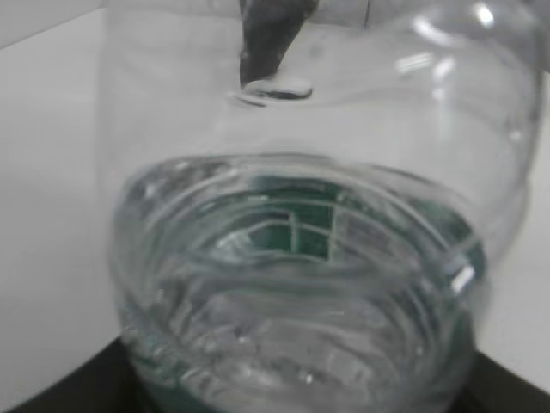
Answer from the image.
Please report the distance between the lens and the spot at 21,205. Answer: ~22.4 centimeters
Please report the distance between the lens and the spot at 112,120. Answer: ~32.9 centimeters
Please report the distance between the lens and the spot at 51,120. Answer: ~31.2 centimeters
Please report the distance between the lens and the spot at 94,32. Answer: ~53.3 centimeters
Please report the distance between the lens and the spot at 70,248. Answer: ~19.8 centimeters
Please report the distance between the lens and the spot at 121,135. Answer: ~30.9 centimeters
